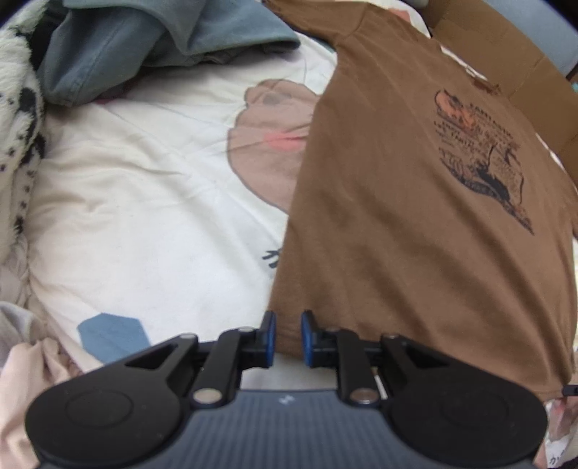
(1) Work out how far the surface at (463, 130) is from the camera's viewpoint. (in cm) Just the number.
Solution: 28.2
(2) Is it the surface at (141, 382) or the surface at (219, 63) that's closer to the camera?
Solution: surface at (141, 382)
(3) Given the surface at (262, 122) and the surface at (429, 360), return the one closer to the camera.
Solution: surface at (429, 360)
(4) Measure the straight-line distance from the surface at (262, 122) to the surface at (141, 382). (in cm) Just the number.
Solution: 23.2
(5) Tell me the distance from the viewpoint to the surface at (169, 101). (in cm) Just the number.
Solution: 22.1
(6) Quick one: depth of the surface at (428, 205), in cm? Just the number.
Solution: 22.0
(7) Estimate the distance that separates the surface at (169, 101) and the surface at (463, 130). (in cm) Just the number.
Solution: 37.8
